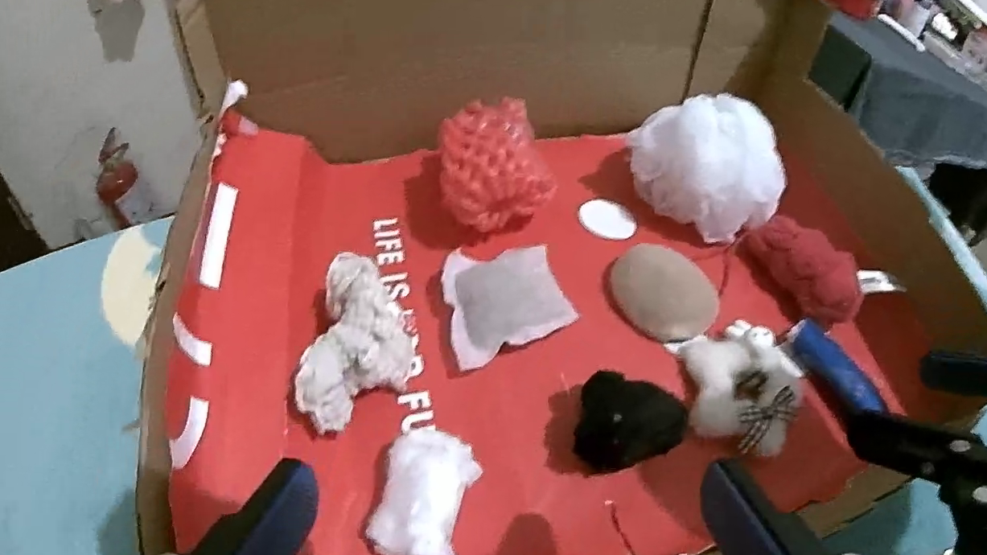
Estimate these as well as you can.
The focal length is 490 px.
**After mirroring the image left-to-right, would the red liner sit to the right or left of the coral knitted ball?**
right

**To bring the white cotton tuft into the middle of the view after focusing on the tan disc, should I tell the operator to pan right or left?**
left

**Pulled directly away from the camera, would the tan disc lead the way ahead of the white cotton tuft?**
yes

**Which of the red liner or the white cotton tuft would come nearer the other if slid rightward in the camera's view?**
the red liner

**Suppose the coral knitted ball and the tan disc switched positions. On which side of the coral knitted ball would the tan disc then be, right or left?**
left

